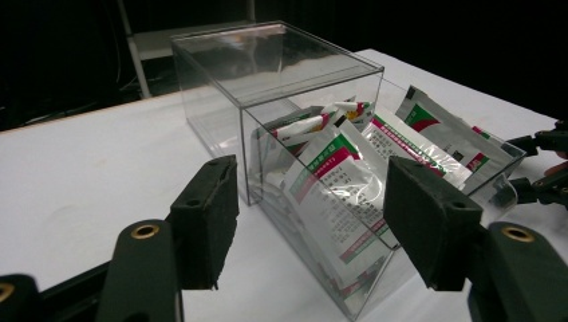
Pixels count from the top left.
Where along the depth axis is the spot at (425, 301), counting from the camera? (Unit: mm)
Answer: around 274 mm
